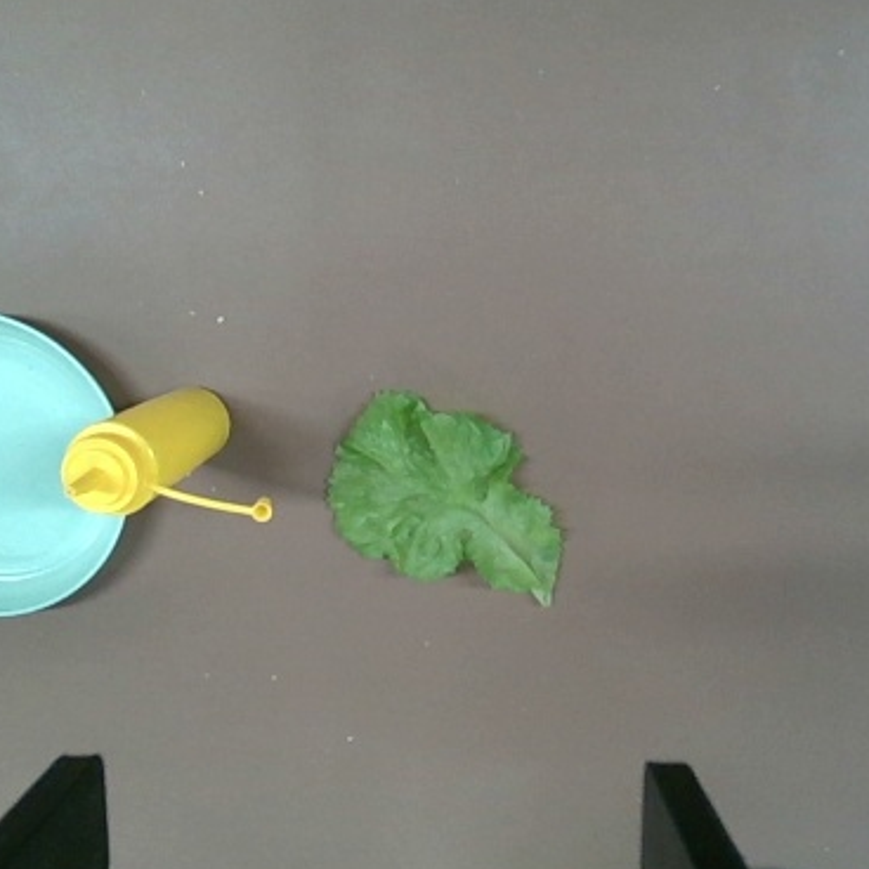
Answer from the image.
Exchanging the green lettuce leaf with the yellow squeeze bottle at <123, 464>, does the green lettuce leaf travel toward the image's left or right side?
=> left
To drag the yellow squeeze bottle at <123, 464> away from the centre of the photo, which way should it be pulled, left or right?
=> left
